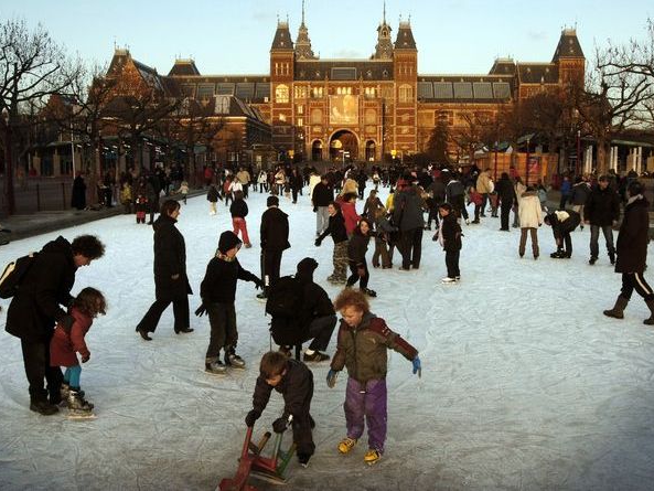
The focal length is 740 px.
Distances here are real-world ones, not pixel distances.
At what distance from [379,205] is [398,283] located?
2.30 meters

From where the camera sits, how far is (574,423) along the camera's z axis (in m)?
4.64

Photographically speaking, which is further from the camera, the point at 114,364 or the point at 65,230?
the point at 65,230

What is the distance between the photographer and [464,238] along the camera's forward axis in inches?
596

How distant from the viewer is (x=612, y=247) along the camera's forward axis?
37.5 ft

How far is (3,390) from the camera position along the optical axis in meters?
5.25

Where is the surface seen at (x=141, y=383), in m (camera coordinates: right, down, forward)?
(-1.37, 1.02, 5.42)

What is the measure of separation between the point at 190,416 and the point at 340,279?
4815 mm

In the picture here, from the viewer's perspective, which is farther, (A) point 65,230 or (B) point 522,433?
(A) point 65,230

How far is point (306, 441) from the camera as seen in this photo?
154 inches

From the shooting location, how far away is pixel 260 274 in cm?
1010

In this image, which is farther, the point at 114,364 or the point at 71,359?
the point at 114,364

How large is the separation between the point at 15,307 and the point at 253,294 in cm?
447

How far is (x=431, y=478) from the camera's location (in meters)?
3.83

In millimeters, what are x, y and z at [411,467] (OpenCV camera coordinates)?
(455, 1189, 3965)

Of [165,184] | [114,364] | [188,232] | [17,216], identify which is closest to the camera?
[114,364]

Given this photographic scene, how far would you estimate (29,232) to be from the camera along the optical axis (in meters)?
15.8

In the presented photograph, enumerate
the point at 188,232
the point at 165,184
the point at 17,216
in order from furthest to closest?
the point at 165,184 → the point at 17,216 → the point at 188,232

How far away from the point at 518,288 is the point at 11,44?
2104 centimetres

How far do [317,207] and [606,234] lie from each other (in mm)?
5594

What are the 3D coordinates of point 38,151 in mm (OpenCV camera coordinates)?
(-20043, -6502, 50864)

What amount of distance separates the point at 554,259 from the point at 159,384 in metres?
8.33

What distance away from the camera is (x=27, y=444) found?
427cm
